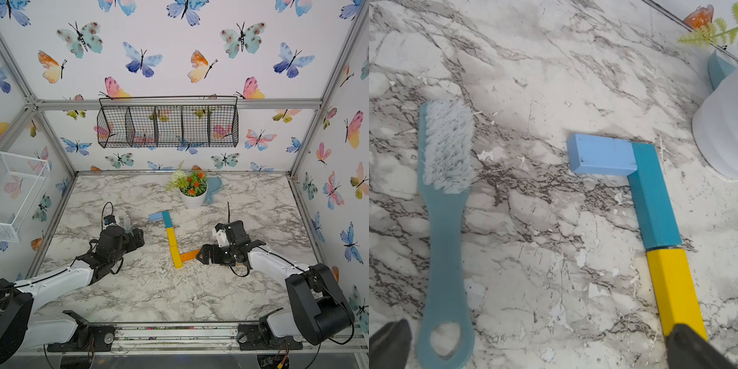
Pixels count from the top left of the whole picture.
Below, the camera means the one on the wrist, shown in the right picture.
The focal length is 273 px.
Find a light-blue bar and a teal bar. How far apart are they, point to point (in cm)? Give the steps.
Light-blue bar: at (600, 153), depth ≈ 23.2 cm
Teal bar: at (652, 197), depth ≈ 23.7 cm
Difference across the image ≈ 5.9 cm
Depth difference = 23.7 - 23.2 = 0.5 cm
Total distance = √(difference across the image² + depth difference²) = √(5.9² + 0.5²) = 5.9 cm
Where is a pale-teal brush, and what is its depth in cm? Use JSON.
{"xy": [444, 234], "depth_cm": 17.1}
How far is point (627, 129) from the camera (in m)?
0.279
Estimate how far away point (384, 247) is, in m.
0.160
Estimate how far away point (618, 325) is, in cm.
20.0
